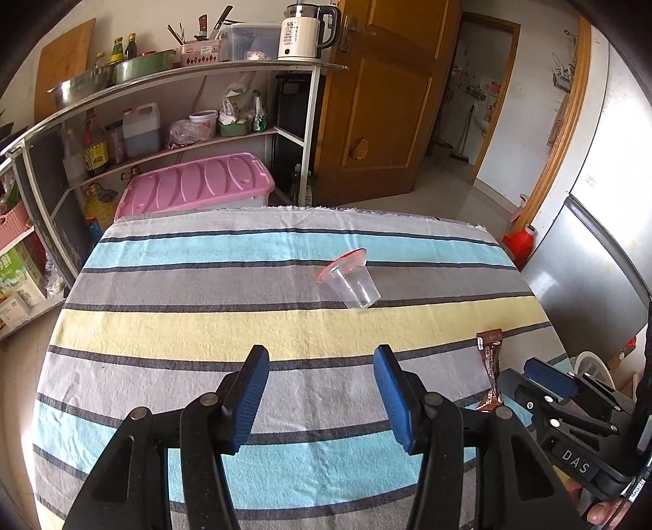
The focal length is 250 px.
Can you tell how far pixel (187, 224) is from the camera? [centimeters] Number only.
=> 25.8
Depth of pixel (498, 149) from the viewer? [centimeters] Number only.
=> 167.6
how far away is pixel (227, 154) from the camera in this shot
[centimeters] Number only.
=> 97.1
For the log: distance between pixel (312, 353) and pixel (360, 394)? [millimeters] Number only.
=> 46
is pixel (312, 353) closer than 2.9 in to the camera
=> No
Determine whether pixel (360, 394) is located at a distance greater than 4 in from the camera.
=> Yes
